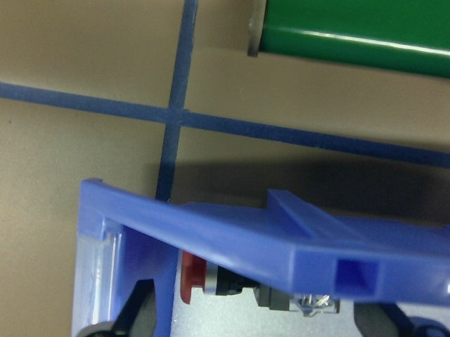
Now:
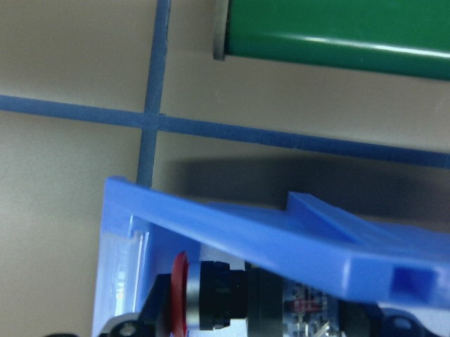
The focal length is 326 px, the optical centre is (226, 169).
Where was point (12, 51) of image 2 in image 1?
[38, 44]
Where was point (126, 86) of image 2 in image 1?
[151, 81]
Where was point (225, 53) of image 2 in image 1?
[259, 49]
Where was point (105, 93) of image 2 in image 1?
[130, 87]
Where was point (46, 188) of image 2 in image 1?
[68, 181]
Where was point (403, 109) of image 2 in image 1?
[424, 111]
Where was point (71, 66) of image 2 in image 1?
[97, 60]
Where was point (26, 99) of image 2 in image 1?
[51, 91]
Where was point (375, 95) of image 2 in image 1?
[397, 96]
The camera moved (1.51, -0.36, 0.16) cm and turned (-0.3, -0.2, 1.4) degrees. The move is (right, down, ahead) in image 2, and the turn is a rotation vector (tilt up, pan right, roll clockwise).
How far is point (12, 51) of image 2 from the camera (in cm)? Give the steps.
Match in image 1: (38, 44)
Lens distortion: small
Corrected for the turn = (38, 44) rotated by (0.3, 0.2, -1.4) degrees = (36, 47)
Shift in x = 36 − 12 = 24 px
Pixels from centre = 36 − 226 = -190 px
Depth = (focal length × move right − pixels from centre × move ahead) ÷ shift = (326 × 1.51 − (-190) × 0.16) ÷ 24 = (492.26 − (-30.4)) ÷ 24 = 522.66 ÷ 24 = 21.8 cm
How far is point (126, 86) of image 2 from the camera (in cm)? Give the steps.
Match in image 1: (151, 81)
Lens distortion: small
Corrected for the turn = (151, 81) rotated by (0.3, 0.2, -1.4) degrees = (150, 81)
Shift in x = 150 − 126 = 24 px
Pixels from centre = 150 − 226 = -76 px
Depth = (focal length × move right − pixels from centre × move ahead) ÷ shift = (326 × 1.51 − (-76) × 0.16) ÷ 24 = (492.26 − (-12.16)) ÷ 24 = 504.42 ÷ 24 = 21.0 cm
